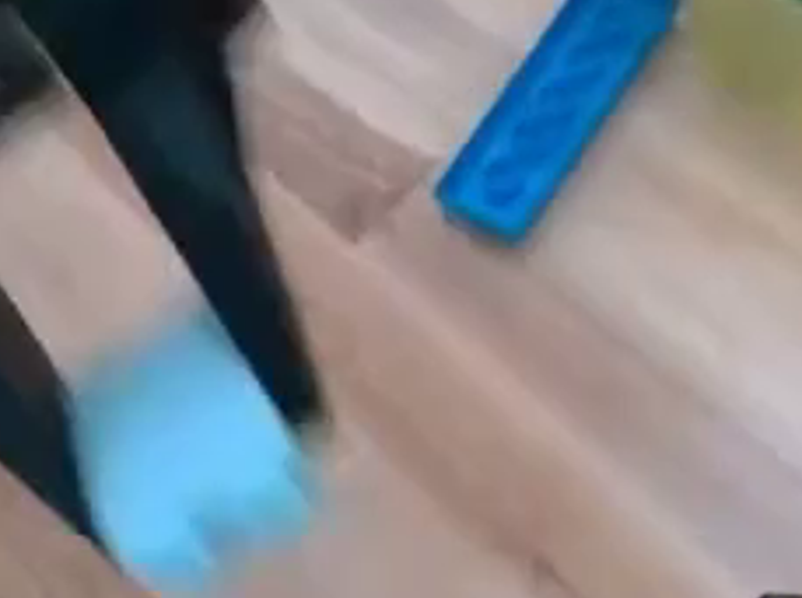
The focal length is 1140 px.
- Can the hand, opened 20mm, get around the small pale blue block at (187, 449)? (yes/no)
- No
- Compute the depth of the small pale blue block at (187, 449) in camera coordinates. Measure in mm. Roughly is fine.
- Around 174mm
